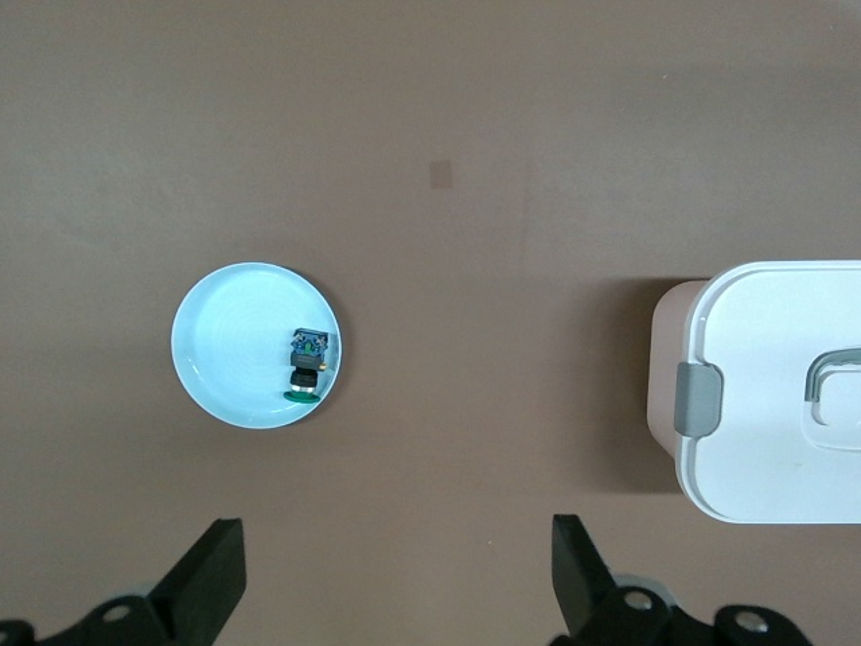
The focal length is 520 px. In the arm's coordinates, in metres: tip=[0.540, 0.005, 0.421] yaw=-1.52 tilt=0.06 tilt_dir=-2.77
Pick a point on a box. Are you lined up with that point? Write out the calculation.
Box: pixel (782, 390)
Where the gripper would land: (418, 329)
Error right in the picture ≈ 0.312 m
Error up in the picture ≈ -0.036 m
Picture right, in the arm's axes = (cos(yaw), sin(yaw)) = (cos(-1.52), sin(-1.52)) = (0.051, -0.999)
Picture up, in the arm's axes = (-sin(yaw), cos(yaw)) = (0.999, 0.051)
Move = error right · picture right + error up · picture up = 0.312 · (0.051, -0.999) + (-0.036) · (0.999, 0.051) = (-0.020, -0.314) m
Target = tip + move = (0.540, 0.005) + (-0.020, -0.314) = (0.520, -0.309) m
Length of the move = √((-0.020)² + (-0.314)²) = 0.315 m
Lined up (within 0.02 m)? 0.315 ≥ 0.02, so no
